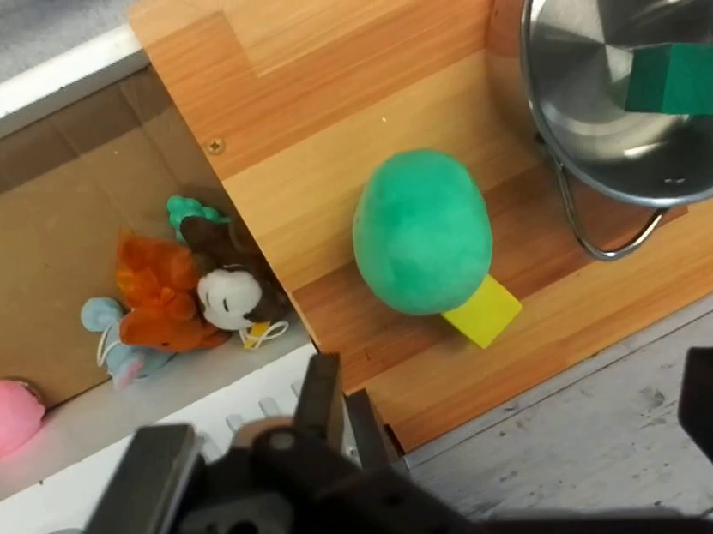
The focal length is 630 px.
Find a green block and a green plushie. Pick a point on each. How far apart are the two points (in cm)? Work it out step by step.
Green block: pixel (678, 79), depth ≈ 25.9 cm
Green plushie: pixel (422, 227), depth ≈ 23.8 cm
Difference across the image ≈ 12.3 cm
Depth difference = 25.9 − 23.8 = 2.1 cm
Distance = √(difference across the image² + depth difference²) = √(12.3² + 2.1²) = 12.5 cm
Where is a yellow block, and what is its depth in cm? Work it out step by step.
Position in the image: (484, 315)
Opposite edges: (461, 334), (505, 287)
Apparent span = √((505 − 461)² + (334 − 287)²) = 64 px
Actual span ≈ 2.9 cm
Depth = focal length × actual span / apparent span = 630 × 2.9 / 64 = 28.5 cm
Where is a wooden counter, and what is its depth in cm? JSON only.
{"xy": [330, 112], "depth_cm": 27.5}
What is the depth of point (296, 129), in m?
0.28
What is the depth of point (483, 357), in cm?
32.3
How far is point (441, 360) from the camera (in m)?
0.32
